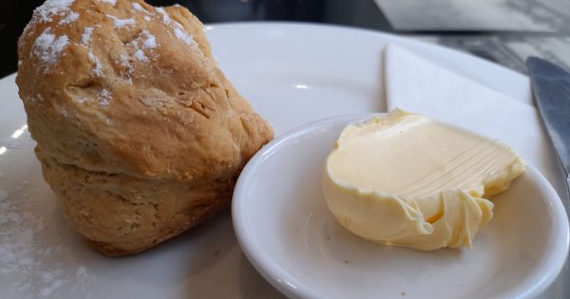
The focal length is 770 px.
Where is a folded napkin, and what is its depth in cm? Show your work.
Position in the image: (467, 107)
Edge pixels: (386, 64), (559, 166)
Apparent span = √((559 − 386)² + (166 − 64)²) = 201 px
True span ≈ 6.5 cm
Distance = focal length × true span ÷ apparent span = 770 × 6.5 ÷ 201 = 24.9 cm
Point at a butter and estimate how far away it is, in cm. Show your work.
Position in the image: (416, 181)
Edge pixels: (323, 177), (522, 172)
Apparent span = √((522 − 323)² + (177 − 172)²) = 199 px
True span ≈ 4.8 cm
Distance = focal length × true span ÷ apparent span = 770 × 4.8 ÷ 199 = 18.6 cm
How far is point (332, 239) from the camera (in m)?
0.191
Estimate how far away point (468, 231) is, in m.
0.179
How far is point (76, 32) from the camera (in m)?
0.175
